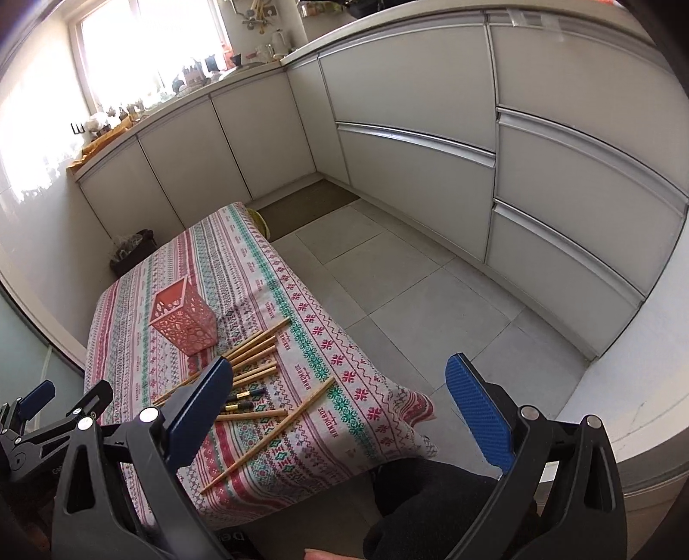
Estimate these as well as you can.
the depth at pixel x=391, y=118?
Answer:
675 millimeters
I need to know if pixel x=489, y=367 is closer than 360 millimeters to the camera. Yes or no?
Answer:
no
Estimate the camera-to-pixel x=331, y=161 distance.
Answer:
1205 millimeters
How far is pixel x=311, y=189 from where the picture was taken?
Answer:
1465 millimeters
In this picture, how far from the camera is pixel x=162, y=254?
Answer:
682 millimeters
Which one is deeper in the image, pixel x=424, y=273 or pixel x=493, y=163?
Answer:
pixel x=424, y=273
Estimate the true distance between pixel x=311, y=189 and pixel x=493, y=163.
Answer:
1151 millimeters
